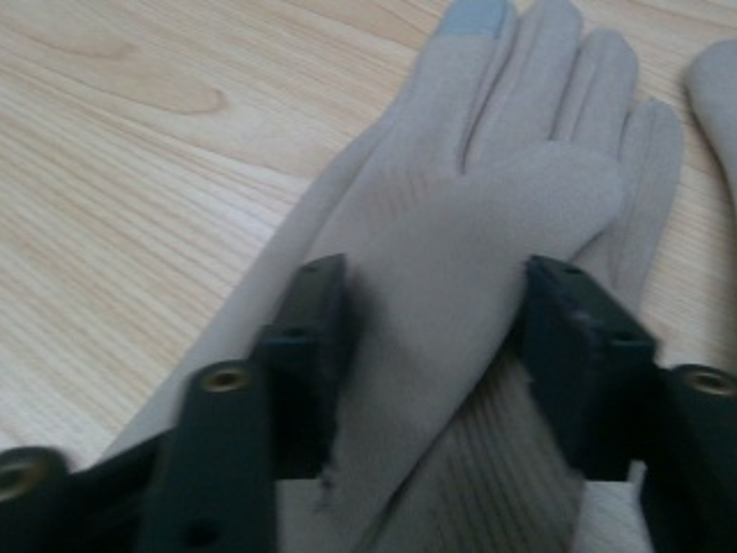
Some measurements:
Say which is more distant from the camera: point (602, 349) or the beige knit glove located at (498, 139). The beige knit glove located at (498, 139)
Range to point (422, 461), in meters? 0.087 m
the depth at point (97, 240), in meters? 0.129 m
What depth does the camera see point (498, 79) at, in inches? 5.3 in
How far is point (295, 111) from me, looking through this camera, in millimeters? 148 mm
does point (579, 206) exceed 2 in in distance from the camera Yes
